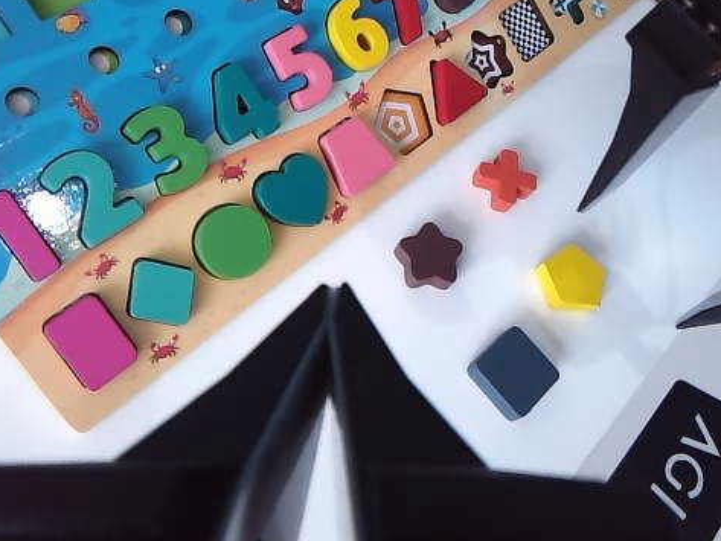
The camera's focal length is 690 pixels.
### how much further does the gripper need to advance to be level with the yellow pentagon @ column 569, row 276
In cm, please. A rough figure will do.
20 centimeters

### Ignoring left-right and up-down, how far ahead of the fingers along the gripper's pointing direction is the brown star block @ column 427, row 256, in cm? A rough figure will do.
18 centimeters

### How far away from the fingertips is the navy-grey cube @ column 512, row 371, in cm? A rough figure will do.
23 centimeters

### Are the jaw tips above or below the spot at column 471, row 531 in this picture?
above

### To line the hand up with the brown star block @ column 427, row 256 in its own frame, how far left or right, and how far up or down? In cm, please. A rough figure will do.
3 centimeters to the right, 11 centimeters down

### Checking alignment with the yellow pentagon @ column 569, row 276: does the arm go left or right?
right

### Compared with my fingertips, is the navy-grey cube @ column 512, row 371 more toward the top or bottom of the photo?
bottom

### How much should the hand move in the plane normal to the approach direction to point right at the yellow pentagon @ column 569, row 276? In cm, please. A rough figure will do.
10 centimeters to the right, 13 centimeters down

